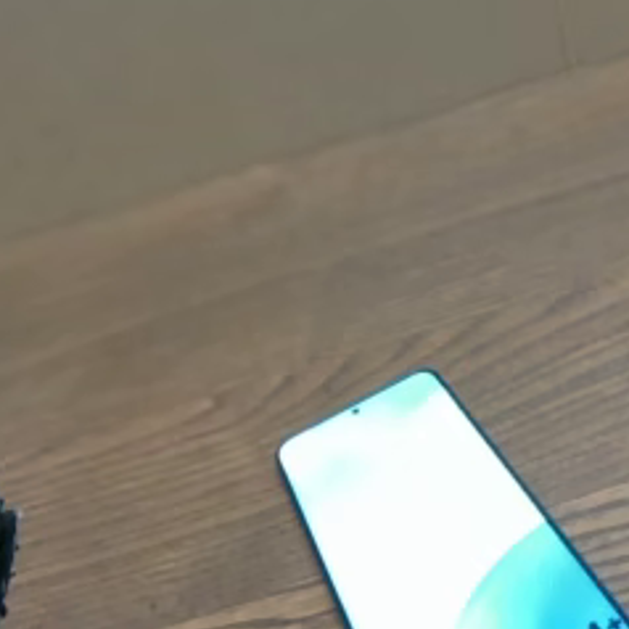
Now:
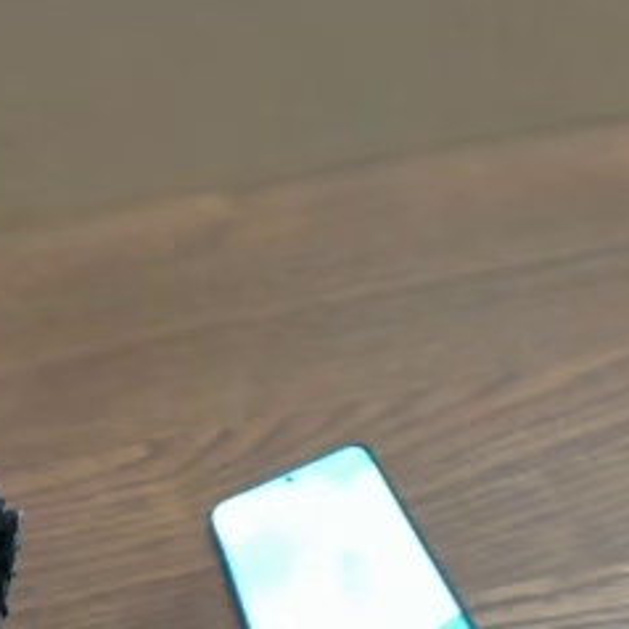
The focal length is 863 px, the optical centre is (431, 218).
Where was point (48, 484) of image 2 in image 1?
[117, 444]
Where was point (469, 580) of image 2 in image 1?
[553, 490]
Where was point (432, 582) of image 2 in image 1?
[512, 497]
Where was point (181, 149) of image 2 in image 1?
[230, 120]
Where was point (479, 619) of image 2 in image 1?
[568, 528]
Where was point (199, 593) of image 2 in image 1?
[270, 531]
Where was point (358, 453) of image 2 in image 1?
[425, 379]
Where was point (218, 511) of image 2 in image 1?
[283, 450]
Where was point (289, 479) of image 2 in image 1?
[355, 411]
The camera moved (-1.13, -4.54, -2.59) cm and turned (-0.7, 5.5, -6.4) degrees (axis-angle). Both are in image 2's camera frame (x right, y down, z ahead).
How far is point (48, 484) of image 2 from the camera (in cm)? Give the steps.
Same point in image 1: (117, 444)
Lens distortion: small
Corrected for the turn = (117, 444) rotated by (0.7, -5.5, 6.4) degrees = (-3, 400)
Parallax in y = 400 - 484 = -84 px
Pixels from centre = 400 - 218 = 182 px
Depth = (focal length · move down - pixels from centre · move ahead) / parallax = (863 · (-4.54) - 182 · (-2.59)) / (-84) = (-3918.02 - (-471.38)) / (-84) = -3446.64 / (-84) = 41.0 cm
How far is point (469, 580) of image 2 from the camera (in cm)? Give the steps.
Same point in image 1: (553, 490)
Lens distortion: small
Corrected for the turn = (553, 490) rotated by (0.7, -5.5, 6.4) degrees = (439, 484)
Parallax in y = 484 - 580 = -96 px
Pixels from centre = 484 - 218 = 266 px
Depth = (focal length · move down - pixels from centre · move ahead) / parallax = (863 · (-4.54) - 266 · (-2.59)) / (-96) = (-3918.02 - (-688.94)) / (-96) = -3229.08 / (-96) = 33.6 cm
